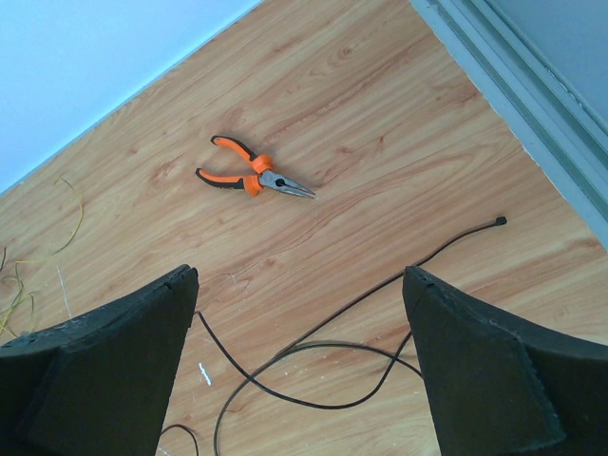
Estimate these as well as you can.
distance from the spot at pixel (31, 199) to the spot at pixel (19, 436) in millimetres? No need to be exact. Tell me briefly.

About 648 millimeters.

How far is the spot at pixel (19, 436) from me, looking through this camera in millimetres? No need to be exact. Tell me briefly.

Roughly 62 millimeters from the viewpoint.

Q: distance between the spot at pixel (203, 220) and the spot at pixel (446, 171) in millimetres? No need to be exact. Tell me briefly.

Somewhere around 272 millimeters.

